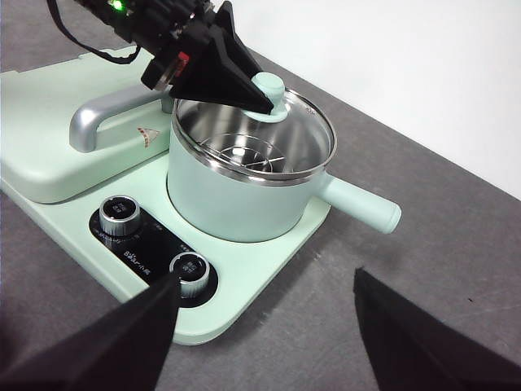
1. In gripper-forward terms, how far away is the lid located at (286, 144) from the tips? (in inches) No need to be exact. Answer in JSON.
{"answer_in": 12}
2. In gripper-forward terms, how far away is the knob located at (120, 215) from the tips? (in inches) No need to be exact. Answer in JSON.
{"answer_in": 7}
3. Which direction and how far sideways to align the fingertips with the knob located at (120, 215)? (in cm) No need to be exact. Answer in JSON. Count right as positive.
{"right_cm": -13}
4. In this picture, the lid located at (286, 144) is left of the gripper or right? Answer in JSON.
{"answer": "right"}
